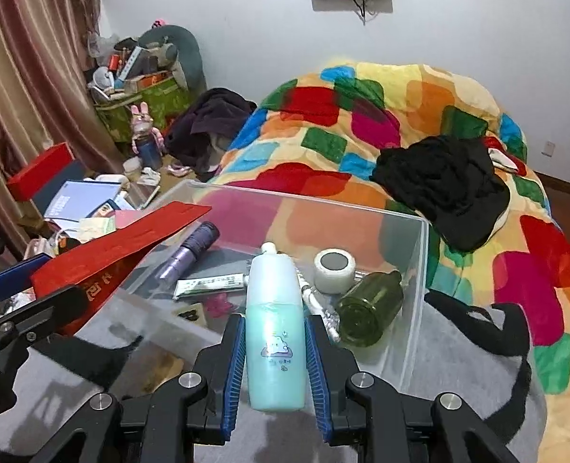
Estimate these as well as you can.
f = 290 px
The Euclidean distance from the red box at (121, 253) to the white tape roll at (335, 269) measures 17.3cm.
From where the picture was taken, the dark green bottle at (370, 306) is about 18.4cm away.
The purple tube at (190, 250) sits 29.5cm from the camera.
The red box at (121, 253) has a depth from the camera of 14.7cm.
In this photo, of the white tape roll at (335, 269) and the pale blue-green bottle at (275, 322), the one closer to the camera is the pale blue-green bottle.
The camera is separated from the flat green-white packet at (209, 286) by 26.3cm.
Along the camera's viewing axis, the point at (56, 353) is 21.3cm out.
